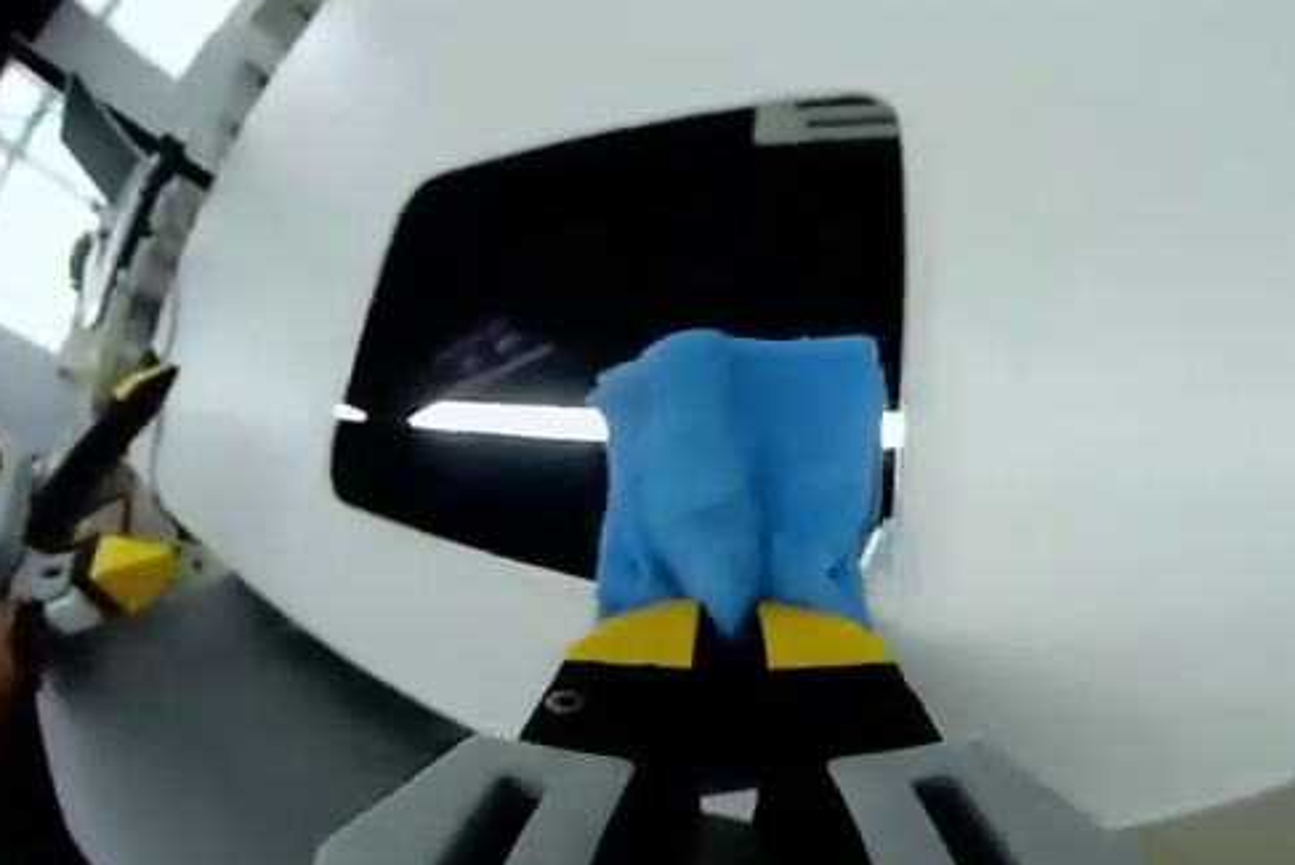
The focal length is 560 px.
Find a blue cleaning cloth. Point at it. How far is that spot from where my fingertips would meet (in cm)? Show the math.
Where the fingertips would meet: at (747, 582), depth ≈ 12.8 cm
Blue cleaning cloth: at (743, 453), depth ≈ 11.3 cm
Forward = object depth − fingertip depth = 11.3 − 12.8 = -1.5 cm
Right of the fingertips ≈ -0.3 cm
Down from the fingertips ≈ -3.5 cm
Total distance = √(forward² + right² + down²) = √((-1.5)² + (-0.3)² + (-3.5)²) = 3.8 cm
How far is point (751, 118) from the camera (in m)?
0.18
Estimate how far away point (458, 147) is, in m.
0.26
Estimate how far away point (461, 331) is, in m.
0.20
